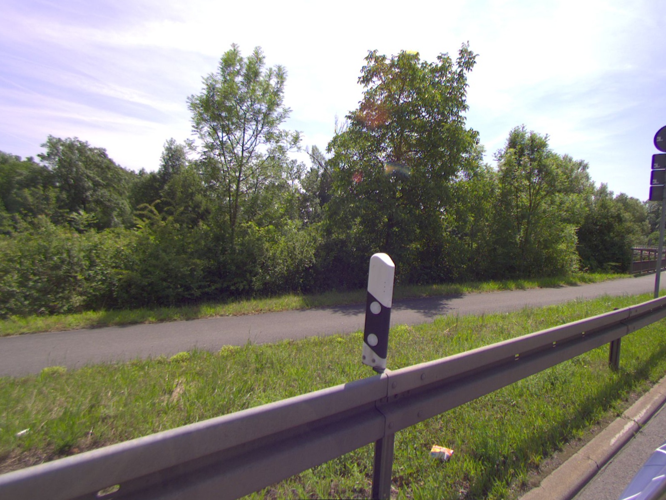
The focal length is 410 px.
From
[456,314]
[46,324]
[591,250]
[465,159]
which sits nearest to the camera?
[46,324]

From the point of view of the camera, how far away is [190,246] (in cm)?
1056

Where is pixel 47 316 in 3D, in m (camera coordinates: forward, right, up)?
(8.17, -5.59, -1.24)

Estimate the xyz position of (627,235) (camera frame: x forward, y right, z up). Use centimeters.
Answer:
(4566, 3291, 155)

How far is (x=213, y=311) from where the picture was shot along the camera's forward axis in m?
8.17

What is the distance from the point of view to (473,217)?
12.0m

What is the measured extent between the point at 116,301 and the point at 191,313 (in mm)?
2169

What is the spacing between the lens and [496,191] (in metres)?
14.7

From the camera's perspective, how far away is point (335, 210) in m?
10.9

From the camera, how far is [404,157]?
1168 centimetres

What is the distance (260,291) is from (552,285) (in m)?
9.43

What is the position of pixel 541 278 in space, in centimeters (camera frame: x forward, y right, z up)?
(1433, 728, -97)

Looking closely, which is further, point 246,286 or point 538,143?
point 538,143

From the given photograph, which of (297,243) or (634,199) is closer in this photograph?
(297,243)

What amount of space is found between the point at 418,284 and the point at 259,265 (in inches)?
204

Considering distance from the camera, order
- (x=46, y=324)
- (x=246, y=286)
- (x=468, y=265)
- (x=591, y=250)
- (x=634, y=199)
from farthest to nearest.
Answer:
1. (x=634, y=199)
2. (x=591, y=250)
3. (x=468, y=265)
4. (x=246, y=286)
5. (x=46, y=324)

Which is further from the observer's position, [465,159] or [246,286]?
[465,159]

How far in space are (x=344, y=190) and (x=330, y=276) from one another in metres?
2.64

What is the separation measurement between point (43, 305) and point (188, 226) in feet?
12.8

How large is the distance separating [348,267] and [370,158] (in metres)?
3.31

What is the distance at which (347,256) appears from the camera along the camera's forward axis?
1186 cm

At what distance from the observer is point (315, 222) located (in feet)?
36.6

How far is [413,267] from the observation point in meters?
13.0
